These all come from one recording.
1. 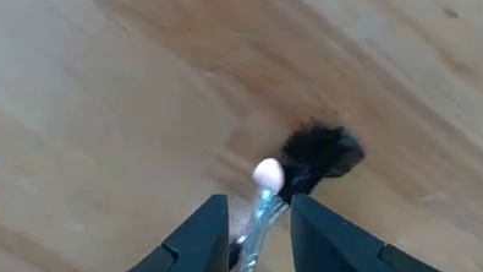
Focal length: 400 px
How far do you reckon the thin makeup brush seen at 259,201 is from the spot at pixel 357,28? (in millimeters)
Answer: 63
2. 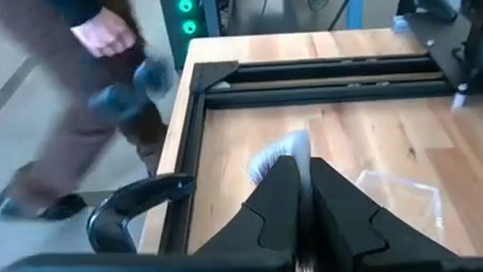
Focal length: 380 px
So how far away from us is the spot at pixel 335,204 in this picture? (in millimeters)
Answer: 76
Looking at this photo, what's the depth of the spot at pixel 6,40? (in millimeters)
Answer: 2397
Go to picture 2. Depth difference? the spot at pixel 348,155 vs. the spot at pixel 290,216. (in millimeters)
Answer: 314
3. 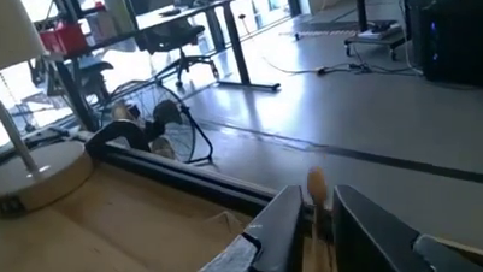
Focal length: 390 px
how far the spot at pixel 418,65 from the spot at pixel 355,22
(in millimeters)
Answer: 1712
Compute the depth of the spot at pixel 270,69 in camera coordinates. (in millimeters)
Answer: 3876
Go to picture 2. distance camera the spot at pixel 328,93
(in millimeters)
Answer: 444
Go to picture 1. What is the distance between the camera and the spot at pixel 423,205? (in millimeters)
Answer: 146
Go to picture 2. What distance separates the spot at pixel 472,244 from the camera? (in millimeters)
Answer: 301
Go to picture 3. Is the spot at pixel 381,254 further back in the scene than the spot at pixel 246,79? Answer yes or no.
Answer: no
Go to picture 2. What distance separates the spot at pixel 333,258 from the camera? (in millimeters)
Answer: 74
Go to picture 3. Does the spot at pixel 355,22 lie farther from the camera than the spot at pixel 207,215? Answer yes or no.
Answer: yes
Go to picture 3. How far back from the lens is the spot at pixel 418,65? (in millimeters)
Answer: 2904
